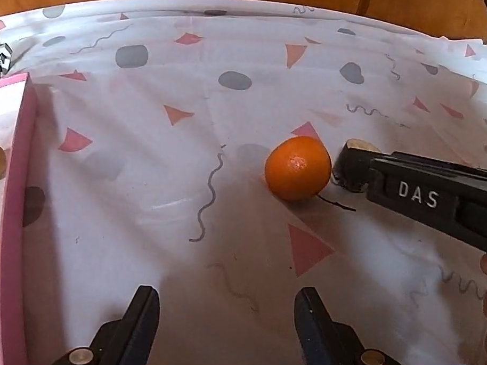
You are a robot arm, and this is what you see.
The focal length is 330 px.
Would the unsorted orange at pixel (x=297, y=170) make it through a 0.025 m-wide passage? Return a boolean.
false
